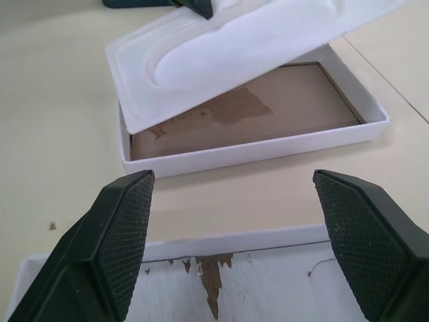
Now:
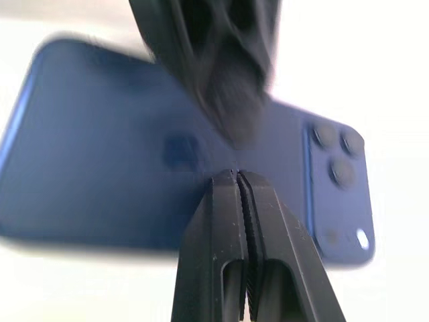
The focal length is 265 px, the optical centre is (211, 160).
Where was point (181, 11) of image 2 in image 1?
out of view
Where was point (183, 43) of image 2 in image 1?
out of view
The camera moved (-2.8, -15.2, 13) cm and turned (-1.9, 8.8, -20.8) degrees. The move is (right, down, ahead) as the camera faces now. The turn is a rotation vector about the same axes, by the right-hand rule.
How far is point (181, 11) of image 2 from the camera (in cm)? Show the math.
In image 1: out of view, so can't triangulate
Estimated depth ≈ 6.2 cm
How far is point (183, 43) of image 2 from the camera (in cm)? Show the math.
In image 1: out of view, so can't triangulate
Estimated depth ≈ 6.8 cm
